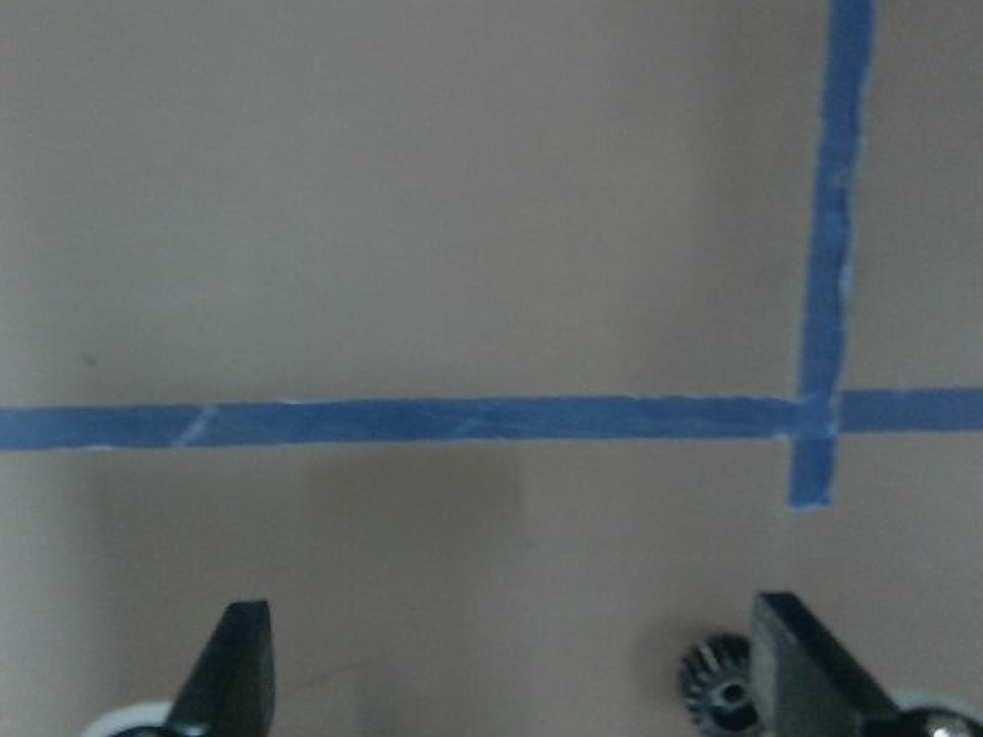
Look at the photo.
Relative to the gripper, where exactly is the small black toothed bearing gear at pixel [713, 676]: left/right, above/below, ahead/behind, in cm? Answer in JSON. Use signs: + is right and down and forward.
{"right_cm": 4.5, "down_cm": 1.7, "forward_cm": 0.6}
